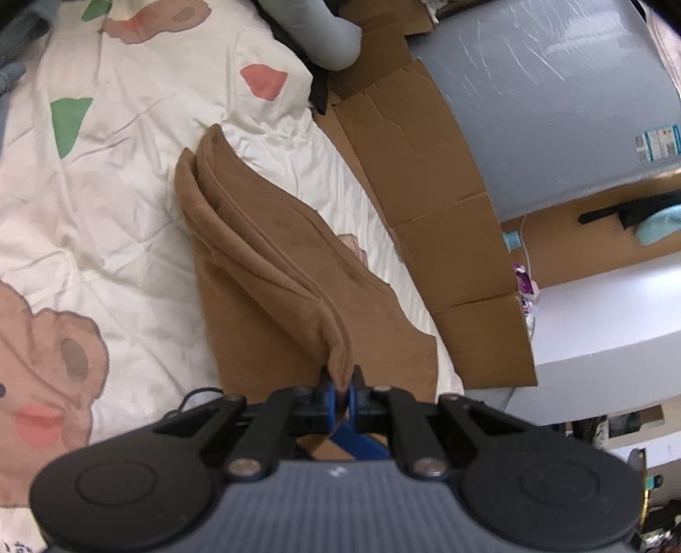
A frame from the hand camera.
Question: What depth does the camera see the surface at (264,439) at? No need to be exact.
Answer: 69 mm

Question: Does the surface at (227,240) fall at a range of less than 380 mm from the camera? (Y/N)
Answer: Y

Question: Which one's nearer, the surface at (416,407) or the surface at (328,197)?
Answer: the surface at (416,407)

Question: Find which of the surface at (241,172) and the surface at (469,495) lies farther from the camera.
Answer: the surface at (241,172)

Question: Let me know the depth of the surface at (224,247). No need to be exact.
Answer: 167 mm

